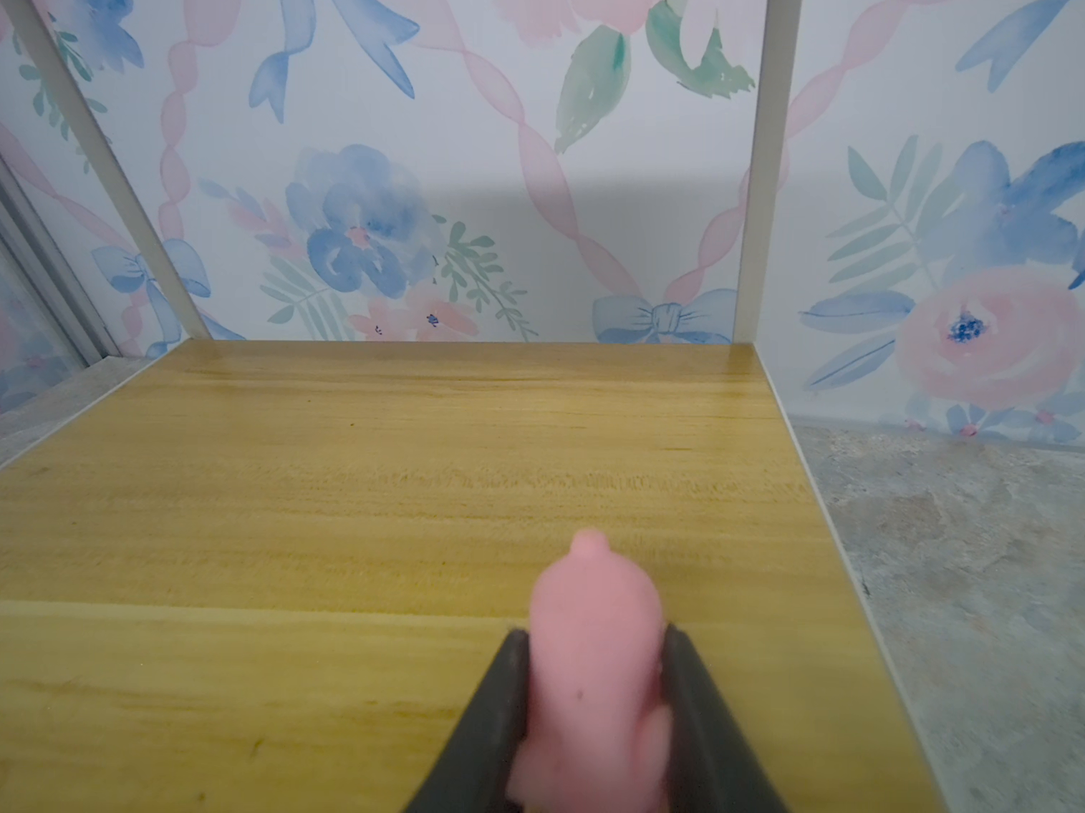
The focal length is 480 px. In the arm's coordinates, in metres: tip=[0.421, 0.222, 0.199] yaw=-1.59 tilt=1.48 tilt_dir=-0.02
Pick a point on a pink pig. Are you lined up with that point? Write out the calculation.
Pink pig: at (597, 746)
Where the gripper would land if lowered vertically: (590, 657)
Error right in the image ≈ 0.001 m
Error up in the image ≈ -0.017 m
Image right, in the arm's axes = (cos(yaw), sin(yaw)) = (cos(-1.59), sin(-1.59)) = (-0.019, -1.000)
Image up, in the arm's axes = (-sin(yaw), cos(yaw)) = (1.000, -0.019)
Move = error right × image right + error up × image up = 0.001 × (-0.019, -1.000) + (-0.017) × (1.000, -0.019) = (-0.017, -0.001) m
Goal = tip + move = (0.421, 0.222) + (-0.017, -0.001) = (0.404, 0.221) m
Length of the move = √((-0.017)² + (-0.001)²) = 0.017 m
Lined up (within 0.02 m)? 0.017 < 0.02, so yes
